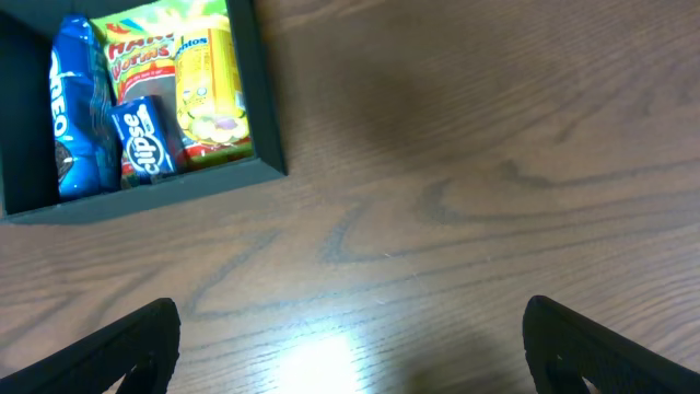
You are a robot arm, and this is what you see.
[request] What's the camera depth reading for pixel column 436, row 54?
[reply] About 32.6 centimeters
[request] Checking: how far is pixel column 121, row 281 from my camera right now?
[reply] About 32.6 centimeters
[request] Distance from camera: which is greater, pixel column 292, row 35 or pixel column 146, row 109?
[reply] Pixel column 292, row 35
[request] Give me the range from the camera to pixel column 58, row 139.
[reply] About 29.5 centimeters
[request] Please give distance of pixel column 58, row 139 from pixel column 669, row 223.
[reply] About 51.7 centimeters
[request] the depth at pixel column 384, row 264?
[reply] About 30.9 centimeters
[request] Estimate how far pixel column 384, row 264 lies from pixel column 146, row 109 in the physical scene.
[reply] About 23.2 centimeters
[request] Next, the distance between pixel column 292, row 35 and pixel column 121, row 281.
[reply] About 28.1 centimeters
